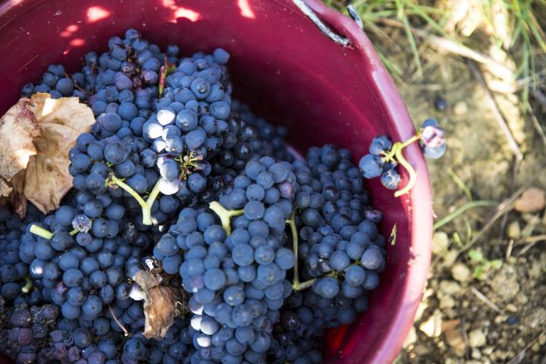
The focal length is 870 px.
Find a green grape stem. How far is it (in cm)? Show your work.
Pixel: (402, 162)
Opposite edges: (401, 142), (403, 194)
Size in the image = √((403 - 401)² + (194 - 142)²) = 52 px
Physical size ≈ 3.4 cm
Depth = focal length × physical size / size in the image = 870 × 3.4 / 52 = 56.9 cm
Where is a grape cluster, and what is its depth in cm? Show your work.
Pixel: (393, 155)
Opposite edges: (361, 172), (444, 132)
Size in the image = √((444 - 361)² + (172 - 132)²) = 92 px
Physical size ≈ 6.2 cm
Depth = focal length × physical size / size in the image = 870 × 6.2 / 92 = 58.6 cm
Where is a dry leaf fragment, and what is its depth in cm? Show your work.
Pixel: (54, 148)
Opposite edges: (40, 210), (65, 97)
Size in the image = √((65 - 40)² + (210 - 97)²) = 116 px
Physical size ≈ 8.4 cm
Depth = focal length × physical size / size in the image = 870 × 8.4 / 116 = 63.0 cm
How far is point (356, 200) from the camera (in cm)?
62.3
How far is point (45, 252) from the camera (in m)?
0.57
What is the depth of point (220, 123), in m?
0.61
